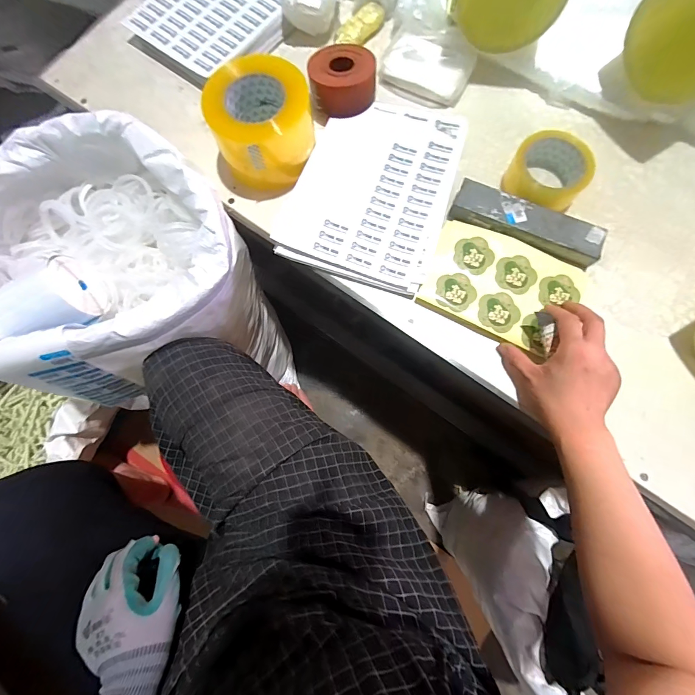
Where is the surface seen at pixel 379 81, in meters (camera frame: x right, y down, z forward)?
(0.051, -0.424, 0.564)

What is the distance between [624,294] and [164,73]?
30.90 inches

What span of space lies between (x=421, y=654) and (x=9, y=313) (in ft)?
1.950

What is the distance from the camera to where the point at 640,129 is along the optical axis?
1.755 ft

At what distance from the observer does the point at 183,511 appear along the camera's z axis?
904mm

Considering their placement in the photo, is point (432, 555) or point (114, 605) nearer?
point (114, 605)

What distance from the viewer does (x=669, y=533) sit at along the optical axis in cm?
56.6

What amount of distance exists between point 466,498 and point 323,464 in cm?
52.0

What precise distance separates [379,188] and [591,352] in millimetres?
343

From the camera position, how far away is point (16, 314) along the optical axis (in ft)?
1.514

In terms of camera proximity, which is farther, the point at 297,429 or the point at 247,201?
the point at 247,201

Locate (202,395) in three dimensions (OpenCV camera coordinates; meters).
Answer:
(-0.192, 0.063, 0.467)

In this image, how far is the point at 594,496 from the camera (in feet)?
1.144

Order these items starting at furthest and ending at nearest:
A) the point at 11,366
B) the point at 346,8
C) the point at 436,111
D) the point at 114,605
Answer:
the point at 346,8 > the point at 436,111 > the point at 11,366 > the point at 114,605

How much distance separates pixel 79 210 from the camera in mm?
546

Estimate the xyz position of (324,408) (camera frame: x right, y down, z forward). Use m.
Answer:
(-0.059, 0.158, 0.913)

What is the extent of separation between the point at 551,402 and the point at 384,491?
0.240 meters

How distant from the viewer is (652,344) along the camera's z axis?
471 millimetres

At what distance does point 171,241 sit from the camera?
1.664 feet

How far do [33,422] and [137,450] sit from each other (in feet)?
0.854

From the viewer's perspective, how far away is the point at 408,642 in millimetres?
268

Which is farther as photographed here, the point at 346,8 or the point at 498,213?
the point at 346,8

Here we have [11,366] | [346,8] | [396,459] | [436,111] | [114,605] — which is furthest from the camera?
[396,459]
